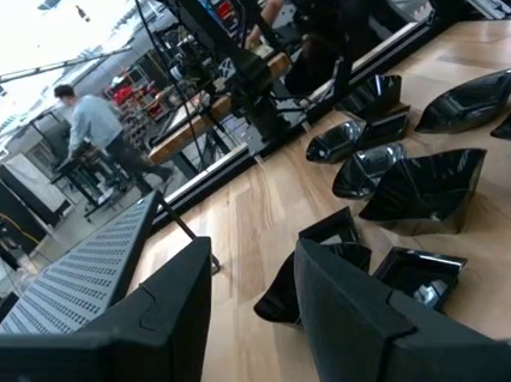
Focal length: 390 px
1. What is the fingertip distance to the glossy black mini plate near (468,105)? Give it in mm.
397
